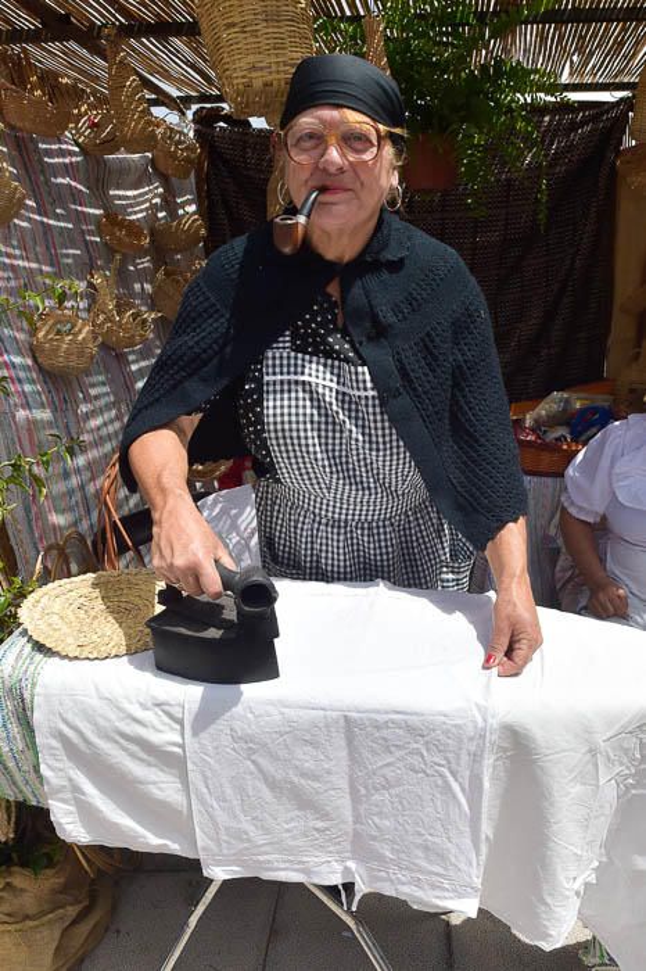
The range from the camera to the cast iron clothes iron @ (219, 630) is 1.53 m.
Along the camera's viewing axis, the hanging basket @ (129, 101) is 2.67 m out.
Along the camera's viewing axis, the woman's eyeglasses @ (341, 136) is 1.63 m out.
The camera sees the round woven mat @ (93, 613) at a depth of 1.71 m.
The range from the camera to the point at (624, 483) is 2.42 m.
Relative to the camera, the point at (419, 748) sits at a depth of 1.50 m.
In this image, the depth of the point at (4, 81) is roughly 2.32 m.
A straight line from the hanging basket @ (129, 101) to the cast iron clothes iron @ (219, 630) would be 1.69 m long.
